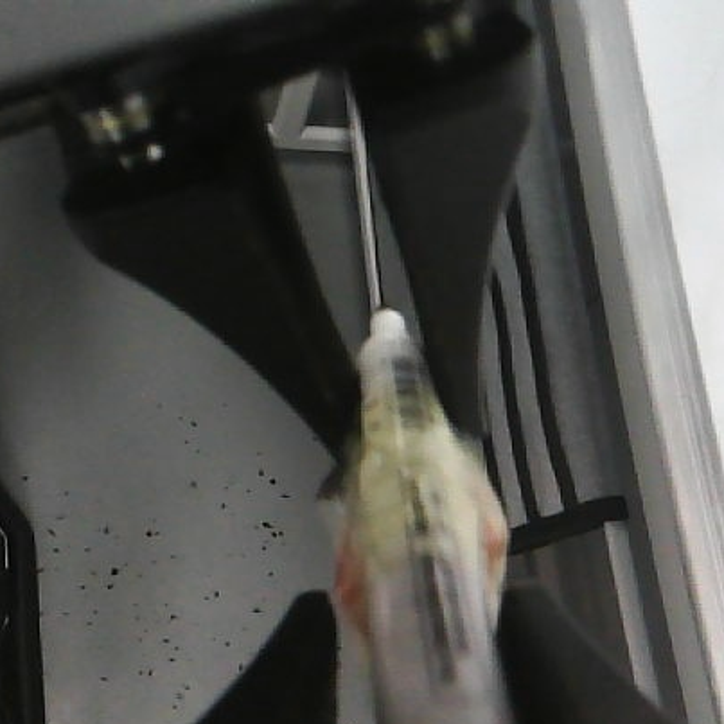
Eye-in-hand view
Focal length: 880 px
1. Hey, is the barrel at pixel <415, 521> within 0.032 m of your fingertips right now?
yes
